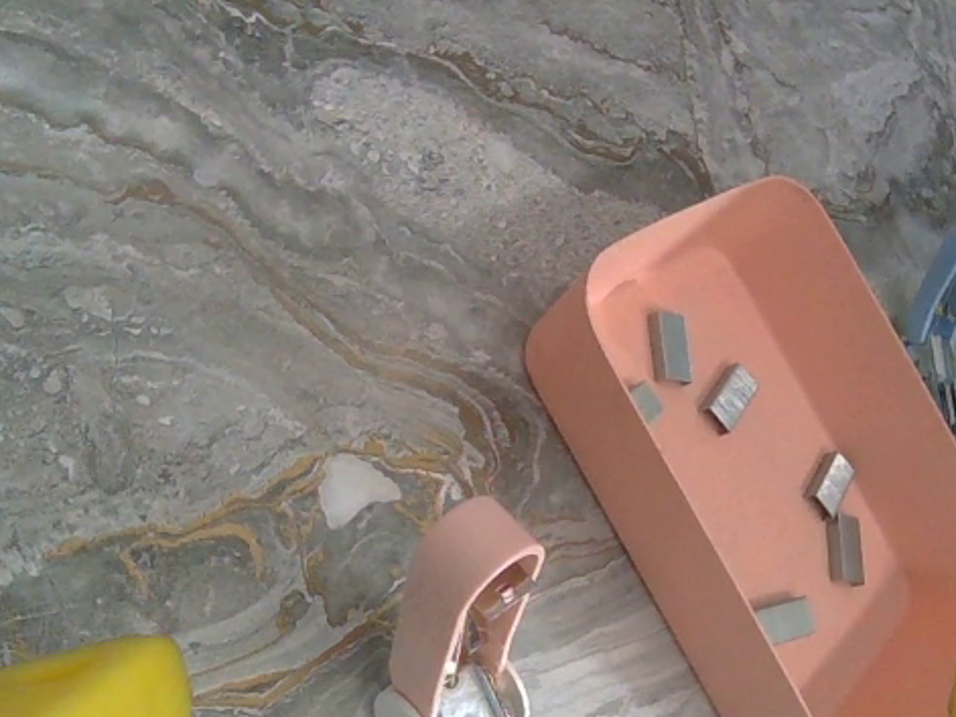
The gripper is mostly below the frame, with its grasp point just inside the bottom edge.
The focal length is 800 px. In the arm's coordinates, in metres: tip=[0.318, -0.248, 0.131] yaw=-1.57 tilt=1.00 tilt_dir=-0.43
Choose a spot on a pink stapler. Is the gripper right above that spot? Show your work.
Pink stapler: pixel (451, 707)
Where the gripper would land: (294, 710)
Gap right in the image ≈ 0.030 m
Gap up in the image ≈ 0.000 m
Image right, in the arm's axes = (cos(yaw), sin(yaw)) = (cos(-1.57), sin(-1.57)) = (0.001, -1.000)
Image up, in the arm's axes = (-sin(yaw), cos(yaw)) = (1.000, 0.001)
Move = gap right × image right + gap up × image up = 0.030 × (0.001, -1.000) + 0.000 × (1.000, 0.001) = (0.000, -0.030) m
Target = tip + move = (0.318, -0.248) + (0.000, -0.030) = (0.318, -0.278) m
Distance to move = √(0.000² + (-0.030)²) = 0.030 m
Lined up (within 0.02 m)? 0.030 ≥ 0.02, so no
